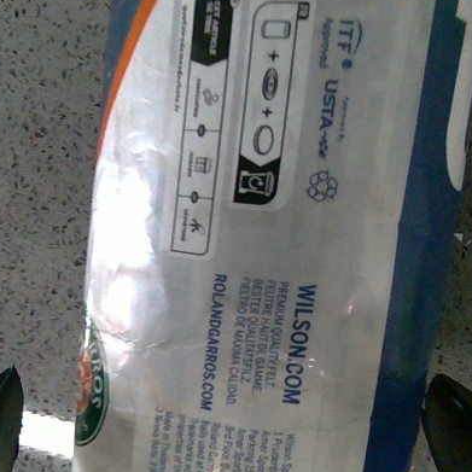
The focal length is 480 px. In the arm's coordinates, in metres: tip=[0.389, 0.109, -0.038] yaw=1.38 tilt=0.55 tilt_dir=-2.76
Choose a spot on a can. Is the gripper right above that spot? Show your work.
Can: at (271, 273)
Going straight down, the gripper lands at: (212, 385)
Gap right in the image ≈ 0.014 m
Gap up in the image ≈ 0.025 m
Image right, in the arm's axes = (cos(yaw), sin(yaw)) = (cos(1.38), sin(1.38)) = (0.190, 0.982)
Image up, in the arm's axes = (-sin(yaw), cos(yaw)) = (-0.982, 0.190)
Move = gap right · image right + gap up · image up = 0.014 · (0.190, 0.982) + 0.025 · (-0.982, 0.190) = (-0.022, 0.018) m
New position = tip + move = (0.389, 0.109) + (-0.022, 0.018) = (0.367, 0.127) m
Length of the move = √((-0.022)² + 0.018²) = 0.028 m
Lined up (within 0.02 m)? 0.028 ≥ 0.02, so no
